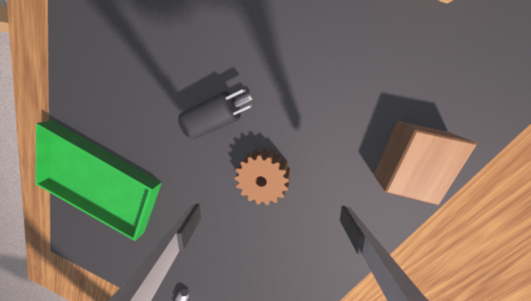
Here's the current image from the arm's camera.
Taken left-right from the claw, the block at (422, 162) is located 0.10 m right.
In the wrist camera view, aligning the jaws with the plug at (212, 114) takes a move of 0.04 m left and 0.06 m up.
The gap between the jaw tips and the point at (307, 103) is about 0.09 m.
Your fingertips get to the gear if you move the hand 0.00 m left, 0.01 m up and 0.05 m forward.
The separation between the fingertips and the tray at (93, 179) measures 0.23 m.
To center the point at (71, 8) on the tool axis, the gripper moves 0.17 m left and 0.14 m up.
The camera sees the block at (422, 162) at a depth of 0.13 m.
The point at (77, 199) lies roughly 0.26 m from the fingertips.
